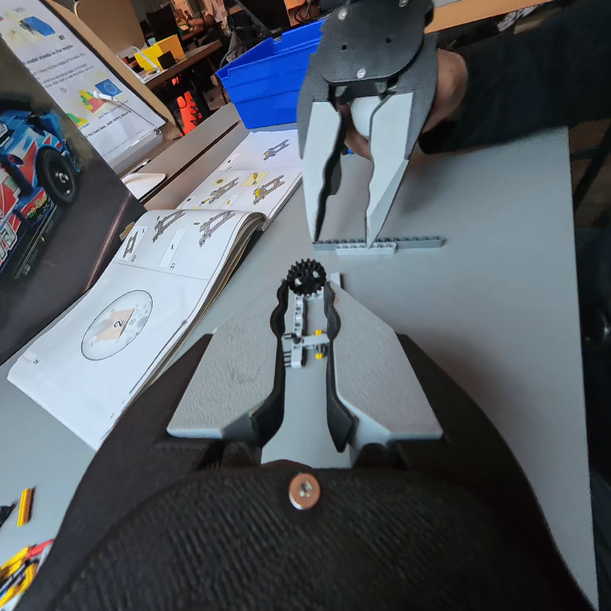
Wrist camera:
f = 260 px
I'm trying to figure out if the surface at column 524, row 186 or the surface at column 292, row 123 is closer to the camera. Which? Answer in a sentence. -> The surface at column 524, row 186 is nearer the lens.
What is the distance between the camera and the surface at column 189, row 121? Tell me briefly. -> About 199.6 cm from the camera.
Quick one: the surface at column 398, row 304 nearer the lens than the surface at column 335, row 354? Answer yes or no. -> No
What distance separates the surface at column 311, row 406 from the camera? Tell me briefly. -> Roughly 17.4 cm.
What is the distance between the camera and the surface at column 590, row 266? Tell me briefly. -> Depth: 20.3 cm.
